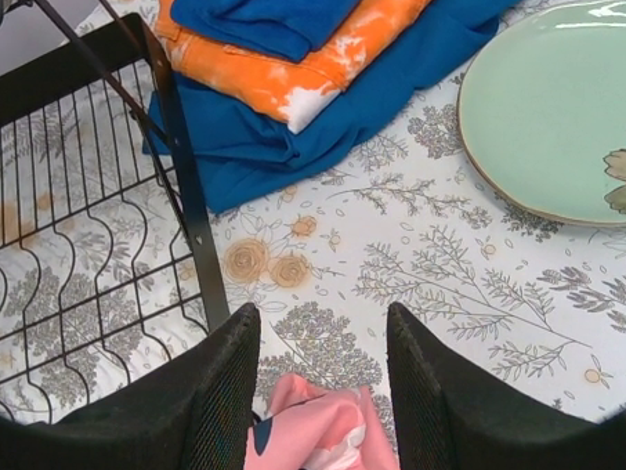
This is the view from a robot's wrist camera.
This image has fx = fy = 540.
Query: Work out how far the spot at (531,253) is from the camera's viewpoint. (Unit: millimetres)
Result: Approx. 380 millimetres
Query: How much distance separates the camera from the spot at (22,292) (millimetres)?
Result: Approx. 500 millimetres
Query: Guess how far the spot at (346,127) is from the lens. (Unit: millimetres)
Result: Approx. 436 millimetres
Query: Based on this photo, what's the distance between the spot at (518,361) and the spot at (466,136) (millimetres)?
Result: Approx. 168 millimetres
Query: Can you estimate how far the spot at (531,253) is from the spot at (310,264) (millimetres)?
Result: Approx. 164 millimetres
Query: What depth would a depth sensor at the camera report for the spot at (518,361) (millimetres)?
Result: Approx. 354 millimetres
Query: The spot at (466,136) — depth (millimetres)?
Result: Approx. 407 millimetres
